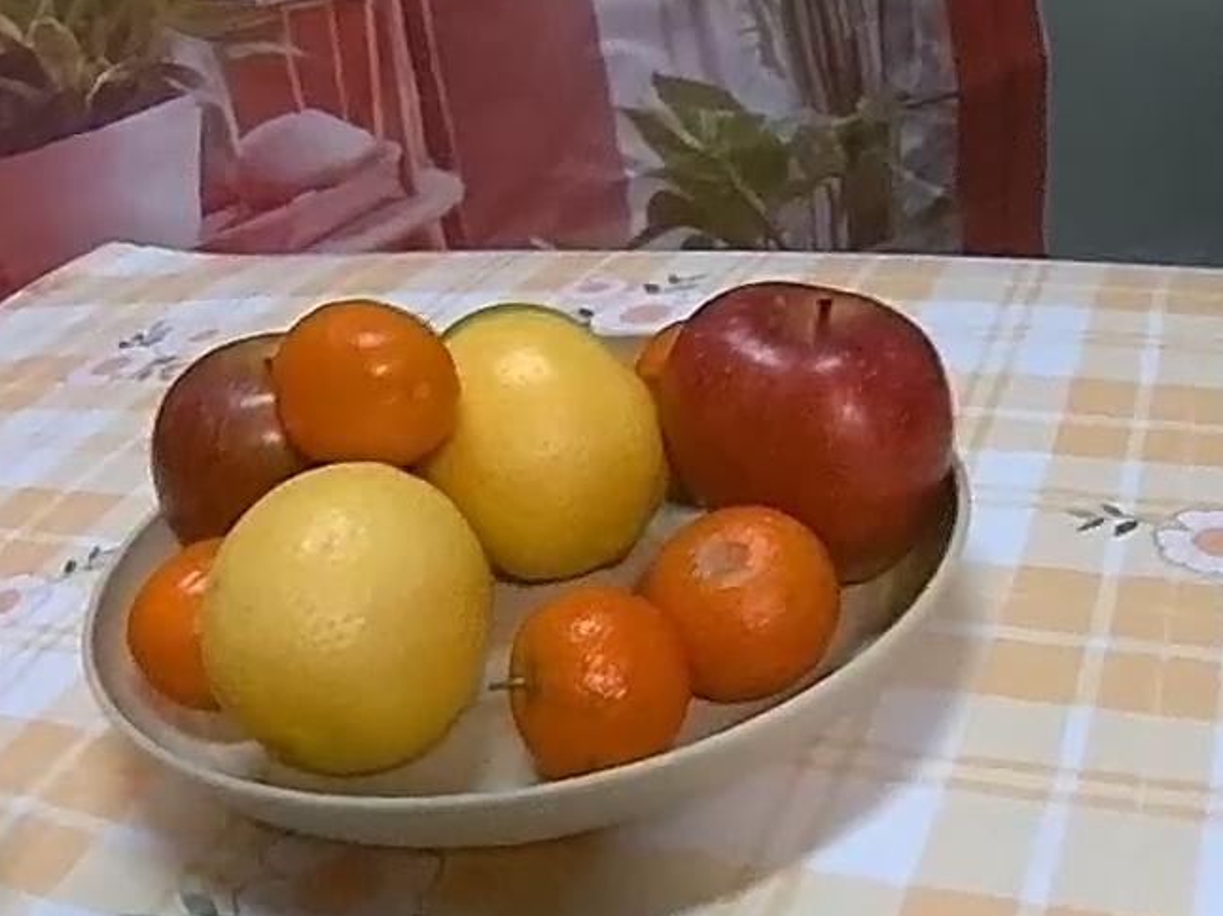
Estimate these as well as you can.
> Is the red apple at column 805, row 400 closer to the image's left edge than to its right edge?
no
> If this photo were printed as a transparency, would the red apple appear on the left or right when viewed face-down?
left
